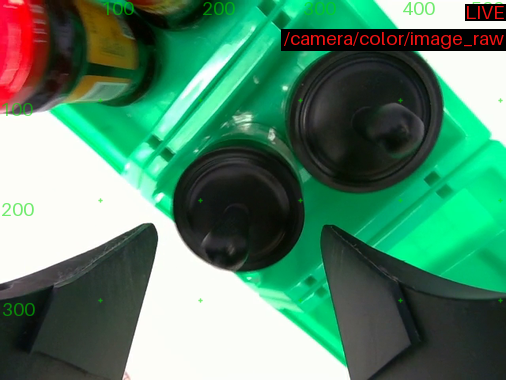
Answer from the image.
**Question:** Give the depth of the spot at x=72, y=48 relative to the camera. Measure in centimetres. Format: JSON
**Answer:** {"value_cm": 12.6}

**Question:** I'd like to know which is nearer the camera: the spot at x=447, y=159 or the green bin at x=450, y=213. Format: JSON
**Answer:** {"value": "spot at x=447, y=159"}

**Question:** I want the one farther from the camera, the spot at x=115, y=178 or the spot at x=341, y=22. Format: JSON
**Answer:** {"value": "spot at x=115, y=178"}

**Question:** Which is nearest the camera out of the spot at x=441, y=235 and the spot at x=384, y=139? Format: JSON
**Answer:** {"value": "spot at x=384, y=139"}

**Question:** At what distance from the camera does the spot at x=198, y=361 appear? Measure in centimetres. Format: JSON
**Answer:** {"value_cm": 31.0}

